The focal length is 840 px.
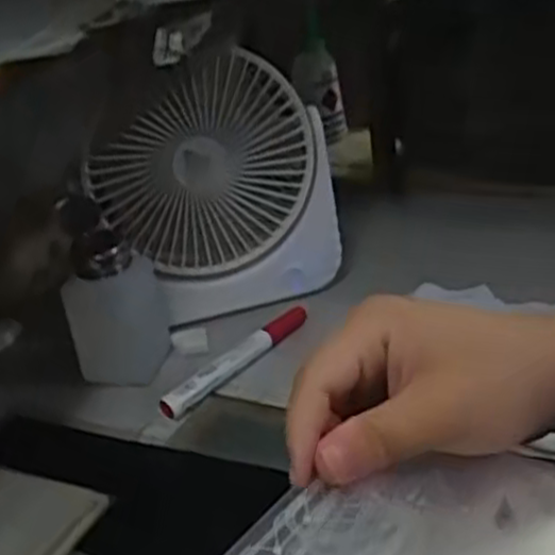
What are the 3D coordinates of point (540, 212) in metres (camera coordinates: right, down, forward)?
(0.238, -0.059, 0.783)

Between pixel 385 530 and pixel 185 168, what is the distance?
34.5 centimetres

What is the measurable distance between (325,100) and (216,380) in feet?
1.822

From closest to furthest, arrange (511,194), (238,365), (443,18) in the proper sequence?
(238,365) → (443,18) → (511,194)

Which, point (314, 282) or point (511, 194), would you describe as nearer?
point (314, 282)

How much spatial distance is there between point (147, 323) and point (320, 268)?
0.487ft

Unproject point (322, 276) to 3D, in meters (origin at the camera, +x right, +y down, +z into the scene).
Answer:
(0.036, 0.000, 0.671)

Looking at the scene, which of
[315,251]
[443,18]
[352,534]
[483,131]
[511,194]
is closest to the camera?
[352,534]

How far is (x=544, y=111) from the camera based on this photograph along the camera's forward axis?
0.892 meters

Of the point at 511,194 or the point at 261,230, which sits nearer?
the point at 261,230

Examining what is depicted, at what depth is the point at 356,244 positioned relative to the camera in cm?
70.4

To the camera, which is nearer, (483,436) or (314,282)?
(483,436)

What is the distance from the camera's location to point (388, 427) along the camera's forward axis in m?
0.339

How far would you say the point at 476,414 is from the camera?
342 millimetres

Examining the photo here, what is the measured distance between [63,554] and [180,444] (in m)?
0.105

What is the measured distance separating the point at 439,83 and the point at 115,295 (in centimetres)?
42.2

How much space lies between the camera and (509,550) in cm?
31.8

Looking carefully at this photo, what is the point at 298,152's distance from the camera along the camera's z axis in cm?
62.2

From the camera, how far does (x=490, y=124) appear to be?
905 mm

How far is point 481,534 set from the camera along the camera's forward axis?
326 millimetres

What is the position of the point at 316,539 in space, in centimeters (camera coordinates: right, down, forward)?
(1.4, 9.8, 31.2)

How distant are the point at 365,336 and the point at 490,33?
0.484 metres

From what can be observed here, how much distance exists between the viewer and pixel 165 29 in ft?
1.512
